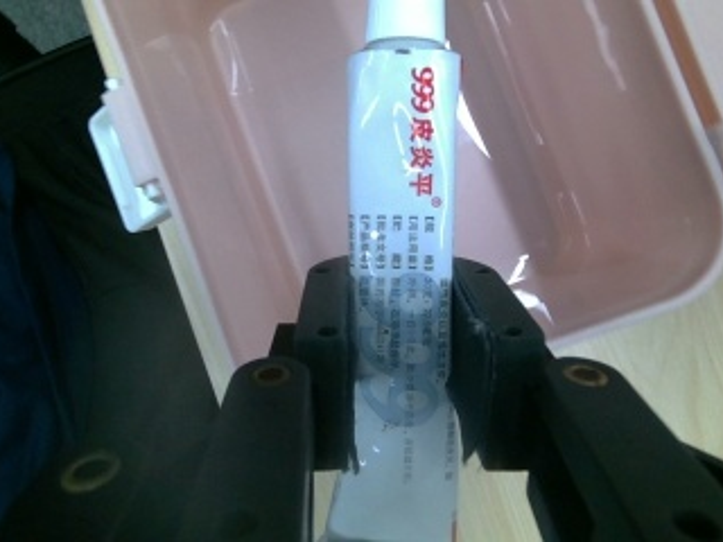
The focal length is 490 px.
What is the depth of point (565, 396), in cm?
6.6
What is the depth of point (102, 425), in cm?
34.3
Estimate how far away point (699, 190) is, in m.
0.15
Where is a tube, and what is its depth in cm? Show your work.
Position in the image: (403, 204)
Edge pixels: (350, 269), (452, 274)
Size in the image = √((452 - 350)² + (274 - 269)²) = 102 px
Physical size ≈ 2.0 cm
Distance = focal length × physical size / size in the image = 490 × 2.0 / 102 = 9.6 cm
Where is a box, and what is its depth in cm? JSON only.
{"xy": [575, 170], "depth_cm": 26.4}
